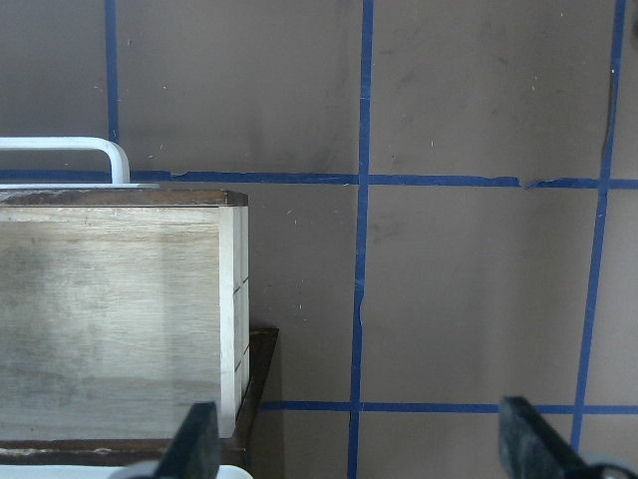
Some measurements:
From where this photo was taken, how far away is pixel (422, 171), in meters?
It's about 0.456 m away.

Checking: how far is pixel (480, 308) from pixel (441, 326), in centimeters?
~4.5 cm

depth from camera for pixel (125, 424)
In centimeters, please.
Roughly 35.5 cm.

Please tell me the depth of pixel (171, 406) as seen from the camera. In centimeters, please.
Estimated at 35.4 cm.

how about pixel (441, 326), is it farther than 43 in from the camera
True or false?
false

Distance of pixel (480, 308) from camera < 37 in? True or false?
true

